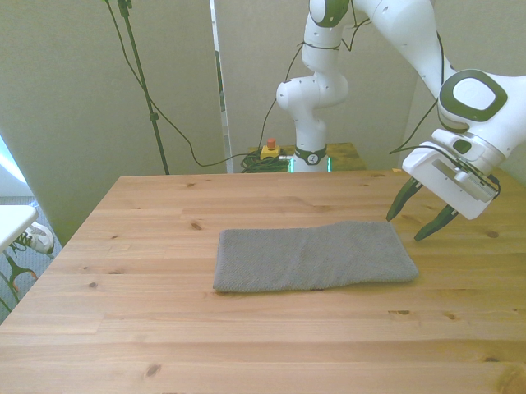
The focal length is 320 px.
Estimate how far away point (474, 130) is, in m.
0.59
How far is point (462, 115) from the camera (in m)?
0.60
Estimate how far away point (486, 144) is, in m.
0.57
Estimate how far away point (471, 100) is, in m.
0.58
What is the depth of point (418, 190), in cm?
63.5
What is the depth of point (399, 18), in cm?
65.3
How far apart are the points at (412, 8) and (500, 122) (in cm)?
28.4
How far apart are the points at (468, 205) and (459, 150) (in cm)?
13.2
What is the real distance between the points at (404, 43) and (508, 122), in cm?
27.1
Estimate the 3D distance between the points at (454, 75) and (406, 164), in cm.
18.9
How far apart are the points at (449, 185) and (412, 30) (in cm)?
33.1
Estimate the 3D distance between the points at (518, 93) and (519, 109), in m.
0.03
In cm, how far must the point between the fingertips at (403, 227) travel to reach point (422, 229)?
4.6
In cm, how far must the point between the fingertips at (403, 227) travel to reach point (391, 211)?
5.1
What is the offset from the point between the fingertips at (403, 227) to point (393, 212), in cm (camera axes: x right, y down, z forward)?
-3.1, -3.4, -2.5
